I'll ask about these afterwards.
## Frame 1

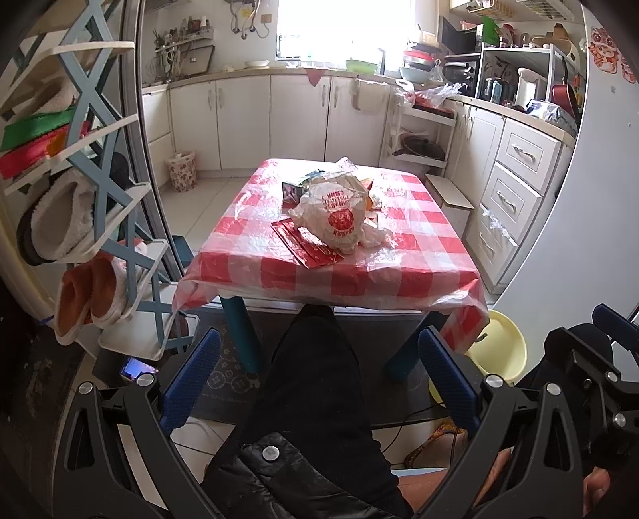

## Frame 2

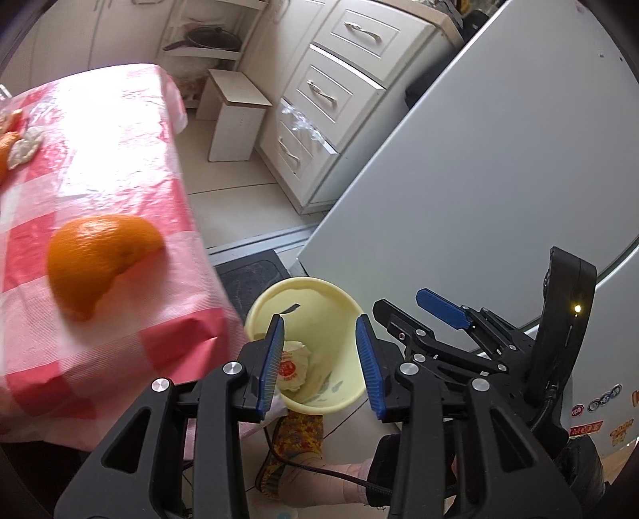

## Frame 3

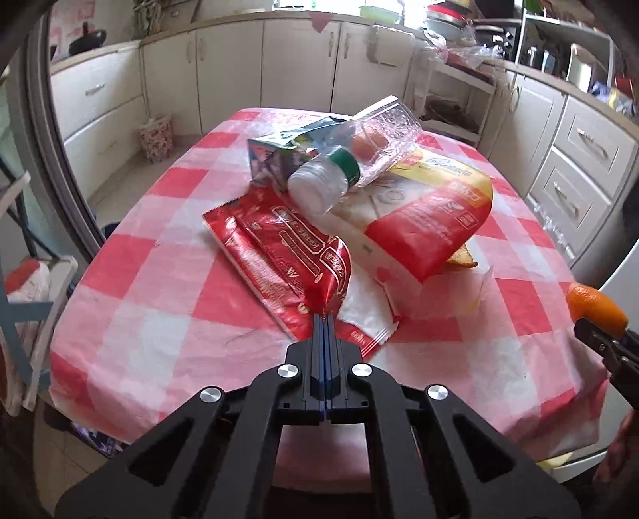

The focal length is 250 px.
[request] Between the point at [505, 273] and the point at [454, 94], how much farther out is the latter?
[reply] 0.764 m.
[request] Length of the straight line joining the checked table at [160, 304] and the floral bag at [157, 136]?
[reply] 1.383 m.
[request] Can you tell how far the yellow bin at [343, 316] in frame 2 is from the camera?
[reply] 0.441 m.
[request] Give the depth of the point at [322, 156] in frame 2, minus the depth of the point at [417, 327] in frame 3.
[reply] 0.522 m.
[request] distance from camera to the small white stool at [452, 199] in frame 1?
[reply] 1.054 m.
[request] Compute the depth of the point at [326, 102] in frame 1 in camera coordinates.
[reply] 1.309 m.
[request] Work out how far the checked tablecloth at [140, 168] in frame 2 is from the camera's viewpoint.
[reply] 0.157 m.
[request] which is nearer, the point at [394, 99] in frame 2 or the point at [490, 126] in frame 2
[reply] The point at [490, 126] in frame 2.
